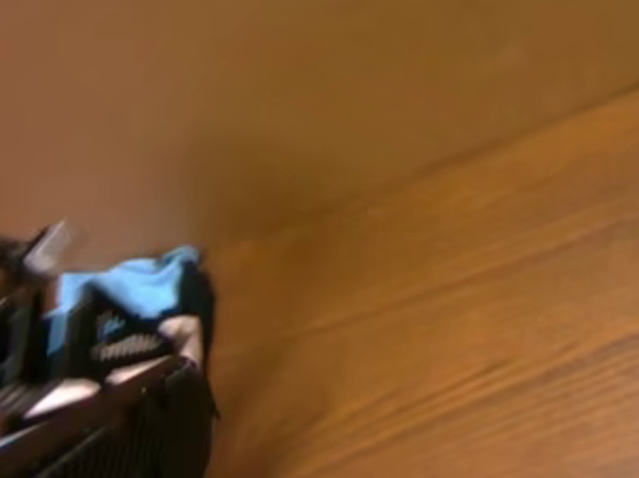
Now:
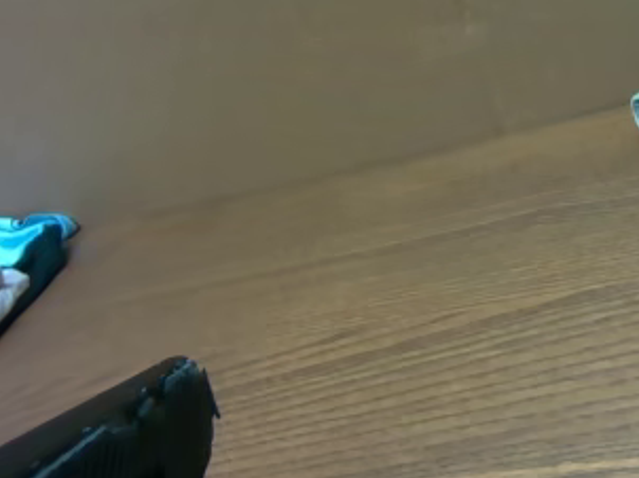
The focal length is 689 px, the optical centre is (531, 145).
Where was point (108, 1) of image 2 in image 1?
[178, 101]
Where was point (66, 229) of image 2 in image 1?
[196, 259]
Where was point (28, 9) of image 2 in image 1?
[108, 121]
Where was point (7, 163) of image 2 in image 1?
[128, 226]
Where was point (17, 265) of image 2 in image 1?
[179, 308]
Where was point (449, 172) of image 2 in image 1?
[519, 174]
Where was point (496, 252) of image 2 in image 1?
[591, 273]
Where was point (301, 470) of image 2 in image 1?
out of view
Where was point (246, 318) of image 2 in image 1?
[406, 351]
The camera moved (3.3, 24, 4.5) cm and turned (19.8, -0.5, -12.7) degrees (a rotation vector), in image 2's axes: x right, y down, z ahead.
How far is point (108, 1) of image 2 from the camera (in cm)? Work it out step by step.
Match in image 1: (178, 101)
Lens distortion: small
Corrected for the turn = (178, 101) rotated by (-19.8, 0.5, 12.7) degrees = (171, 263)
Parallax in y = 263 - 1 = 262 px
Pixels from centre = 263 - 145 = 118 px
Depth = (focal length · move down - pixels from centre · move ahead) / parallax = (689 · 24 - 118 · 4.5) / 262 = (16536 - 531) / 262 = 16005 / 262 = 61.1 cm
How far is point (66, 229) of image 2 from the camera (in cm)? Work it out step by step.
Match in image 1: (196, 259)
Lens distortion: small
Corrected for the turn = (196, 259) rotated by (-19.8, 0.5, 12.7) degrees = (122, 437)
Parallax in y = 437 - 229 = 208 px
Pixels from centre = 437 - 145 = 292 px
Depth = (focal length · move down - pixels from centre · move ahead) / parallax = (689 · 24 - 292 · 4.5) / 208 = (16536 - 1314) / 208 = 15222 / 208 = 73.2 cm
